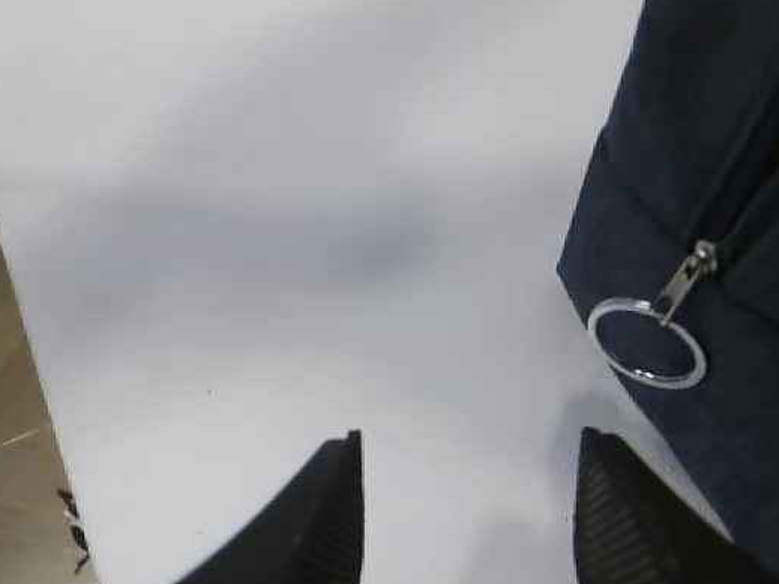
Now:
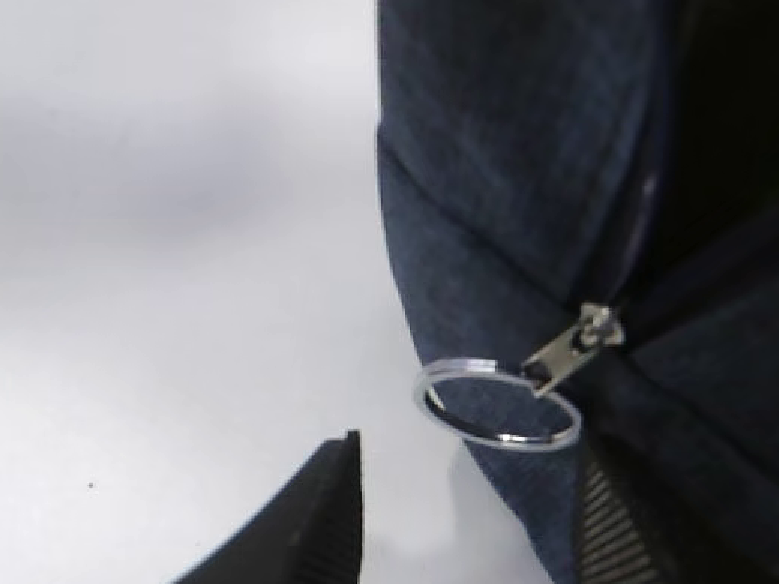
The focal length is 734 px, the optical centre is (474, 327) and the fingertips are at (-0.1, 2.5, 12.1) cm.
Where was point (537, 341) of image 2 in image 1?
[666, 277]
